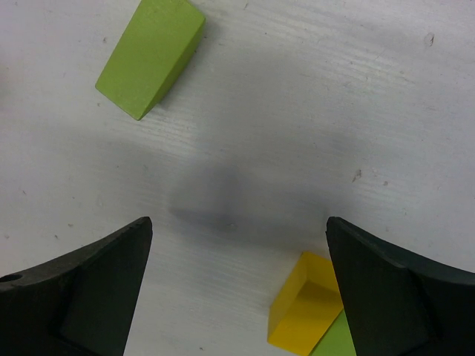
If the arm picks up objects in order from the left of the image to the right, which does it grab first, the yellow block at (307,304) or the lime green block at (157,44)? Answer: the lime green block
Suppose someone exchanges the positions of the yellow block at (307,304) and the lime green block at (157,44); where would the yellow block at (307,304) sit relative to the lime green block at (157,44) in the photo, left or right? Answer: left
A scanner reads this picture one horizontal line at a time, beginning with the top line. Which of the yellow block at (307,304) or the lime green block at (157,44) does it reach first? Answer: the lime green block
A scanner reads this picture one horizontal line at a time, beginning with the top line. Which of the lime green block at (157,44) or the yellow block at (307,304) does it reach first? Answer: the lime green block
